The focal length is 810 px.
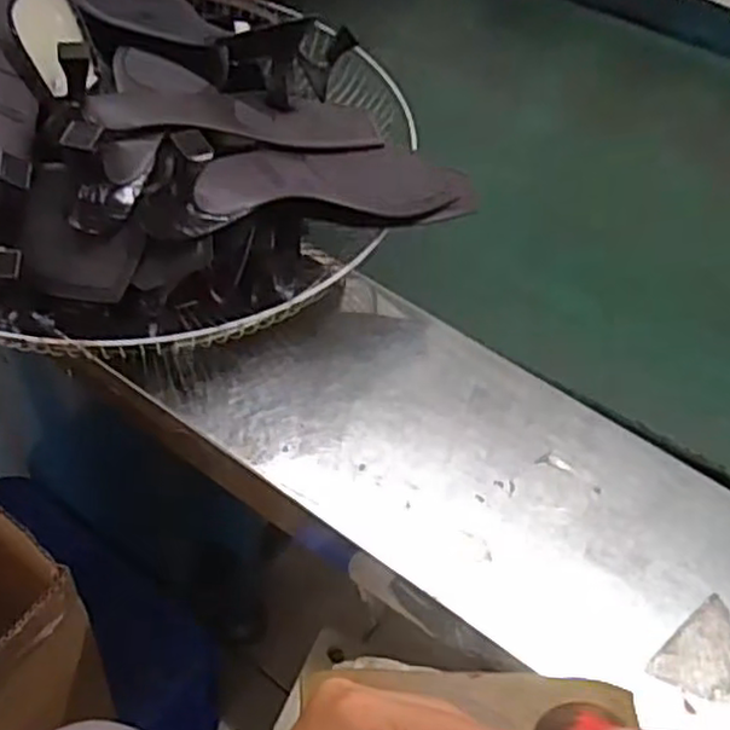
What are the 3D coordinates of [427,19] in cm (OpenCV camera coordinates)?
(6.2, -37.0, 98.3)

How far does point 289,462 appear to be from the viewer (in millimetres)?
531

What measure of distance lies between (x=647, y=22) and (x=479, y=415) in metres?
0.652

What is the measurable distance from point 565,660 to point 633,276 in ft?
1.256

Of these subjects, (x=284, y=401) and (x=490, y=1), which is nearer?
(x=284, y=401)

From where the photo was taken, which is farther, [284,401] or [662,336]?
[662,336]

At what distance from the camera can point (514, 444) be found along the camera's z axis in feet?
1.859

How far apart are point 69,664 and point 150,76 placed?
47.5cm

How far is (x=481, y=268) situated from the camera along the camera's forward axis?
73.8cm

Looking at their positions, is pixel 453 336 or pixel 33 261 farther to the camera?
pixel 453 336

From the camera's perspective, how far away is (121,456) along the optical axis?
1052 millimetres

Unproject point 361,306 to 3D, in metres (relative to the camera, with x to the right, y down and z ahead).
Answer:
(-0.005, -0.049, 0.751)

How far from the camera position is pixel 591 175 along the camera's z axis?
0.843 metres

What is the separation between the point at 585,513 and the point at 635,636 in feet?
0.274

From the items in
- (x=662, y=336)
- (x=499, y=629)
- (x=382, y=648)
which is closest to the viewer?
(x=499, y=629)

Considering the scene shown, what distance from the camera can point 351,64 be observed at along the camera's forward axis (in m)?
0.723

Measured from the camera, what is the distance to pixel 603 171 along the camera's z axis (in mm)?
851

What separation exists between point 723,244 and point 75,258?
569mm

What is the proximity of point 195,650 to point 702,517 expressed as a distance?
0.623 meters

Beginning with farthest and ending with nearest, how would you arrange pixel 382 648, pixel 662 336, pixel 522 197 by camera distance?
pixel 522 197 → pixel 662 336 → pixel 382 648

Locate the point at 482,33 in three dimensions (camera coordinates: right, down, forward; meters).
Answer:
(0.122, -0.354, 0.987)

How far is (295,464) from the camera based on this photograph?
20.88 inches

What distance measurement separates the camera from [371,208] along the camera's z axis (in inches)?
22.09
